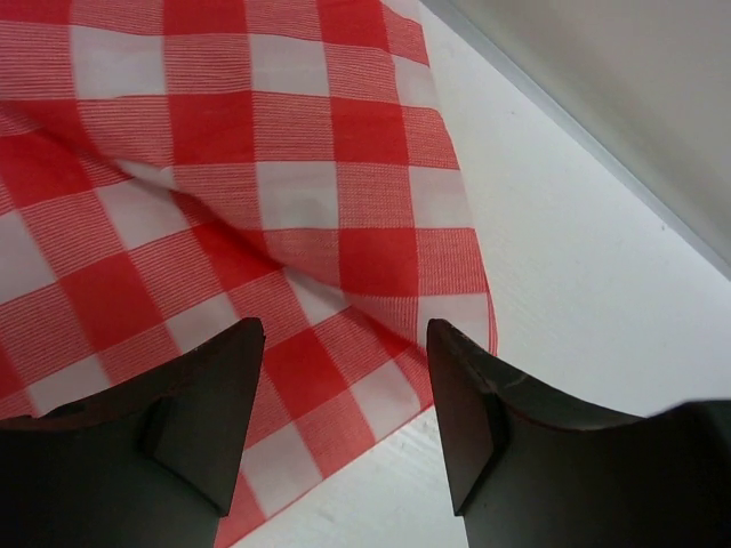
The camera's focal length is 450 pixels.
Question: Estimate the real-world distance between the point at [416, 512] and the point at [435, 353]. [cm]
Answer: About 11.9 centimetres.

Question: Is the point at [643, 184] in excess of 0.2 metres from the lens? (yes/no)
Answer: Yes.

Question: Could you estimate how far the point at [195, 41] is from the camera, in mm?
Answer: About 176 millimetres.

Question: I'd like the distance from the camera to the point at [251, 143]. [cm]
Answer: About 17.3 centimetres.

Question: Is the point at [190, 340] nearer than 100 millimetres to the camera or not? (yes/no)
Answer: No.

